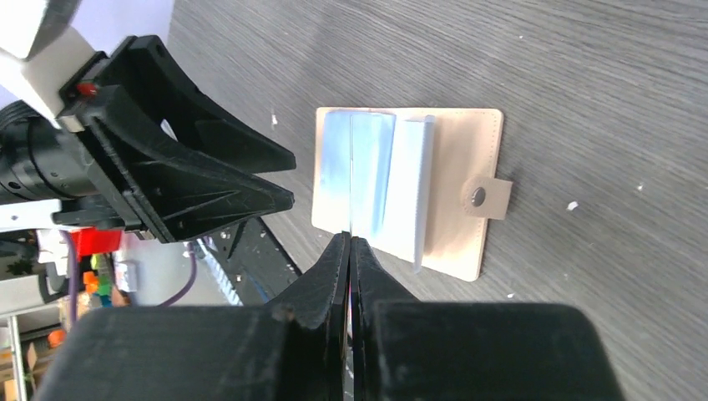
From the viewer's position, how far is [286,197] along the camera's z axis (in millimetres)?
237

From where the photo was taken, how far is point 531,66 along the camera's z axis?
19.5 centimetres

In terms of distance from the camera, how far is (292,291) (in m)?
0.09

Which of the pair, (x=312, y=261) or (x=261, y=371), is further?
(x=312, y=261)

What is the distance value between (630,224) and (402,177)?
128 millimetres

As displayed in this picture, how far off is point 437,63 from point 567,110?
8.6cm

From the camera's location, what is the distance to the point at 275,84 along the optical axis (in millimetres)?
358

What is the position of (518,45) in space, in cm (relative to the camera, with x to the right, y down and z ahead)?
(9.0, -8.7, 19.9)

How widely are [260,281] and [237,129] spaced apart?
8.04 inches

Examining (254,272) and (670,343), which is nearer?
(670,343)

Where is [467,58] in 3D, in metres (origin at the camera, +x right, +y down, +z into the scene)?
(0.068, -0.088, 0.219)

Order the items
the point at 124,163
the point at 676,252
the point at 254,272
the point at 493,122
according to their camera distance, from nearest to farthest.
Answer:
the point at 676,252, the point at 124,163, the point at 493,122, the point at 254,272

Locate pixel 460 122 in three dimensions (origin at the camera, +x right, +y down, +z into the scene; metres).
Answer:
(0.064, -0.049, 0.222)

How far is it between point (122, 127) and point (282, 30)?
0.22 metres

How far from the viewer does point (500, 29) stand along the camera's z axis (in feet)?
0.67

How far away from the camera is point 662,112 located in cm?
15.9

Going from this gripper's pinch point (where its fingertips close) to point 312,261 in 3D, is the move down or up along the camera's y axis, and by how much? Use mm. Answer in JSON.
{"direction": "down", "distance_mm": 38}

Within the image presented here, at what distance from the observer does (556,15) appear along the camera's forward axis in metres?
0.18

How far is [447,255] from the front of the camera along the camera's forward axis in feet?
0.76

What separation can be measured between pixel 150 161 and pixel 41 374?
4.27 meters

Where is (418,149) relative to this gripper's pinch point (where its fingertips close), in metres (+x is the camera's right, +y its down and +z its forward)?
(0.044, -0.051, 0.087)

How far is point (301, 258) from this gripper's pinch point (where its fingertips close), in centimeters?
20.6

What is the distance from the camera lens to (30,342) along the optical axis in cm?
336.1

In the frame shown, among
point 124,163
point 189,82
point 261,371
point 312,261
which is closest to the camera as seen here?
point 261,371

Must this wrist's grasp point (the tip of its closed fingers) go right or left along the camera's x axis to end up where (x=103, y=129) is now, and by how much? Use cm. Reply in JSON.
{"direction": "left", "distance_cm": 11.8}

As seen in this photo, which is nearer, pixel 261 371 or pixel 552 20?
pixel 261 371

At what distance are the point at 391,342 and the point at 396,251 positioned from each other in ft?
0.74
